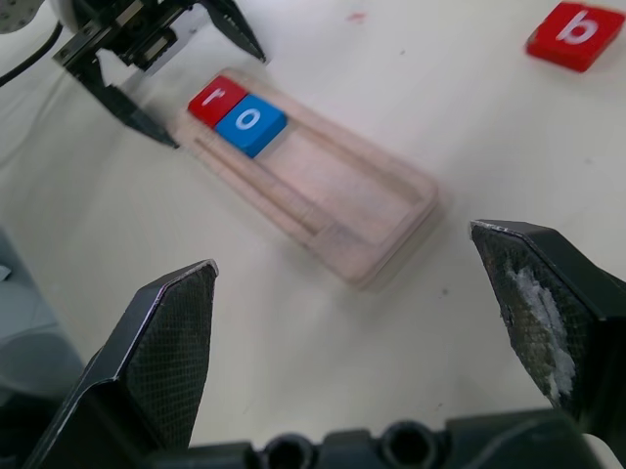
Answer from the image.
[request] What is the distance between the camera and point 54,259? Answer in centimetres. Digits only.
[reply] 21.5
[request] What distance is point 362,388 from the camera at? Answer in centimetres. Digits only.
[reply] 15.1
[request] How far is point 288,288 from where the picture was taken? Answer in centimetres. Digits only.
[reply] 17.7
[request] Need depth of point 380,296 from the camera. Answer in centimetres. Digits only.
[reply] 16.6
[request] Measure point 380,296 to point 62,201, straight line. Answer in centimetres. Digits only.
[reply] 20.0
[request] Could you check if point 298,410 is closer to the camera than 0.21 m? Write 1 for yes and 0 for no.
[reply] 1
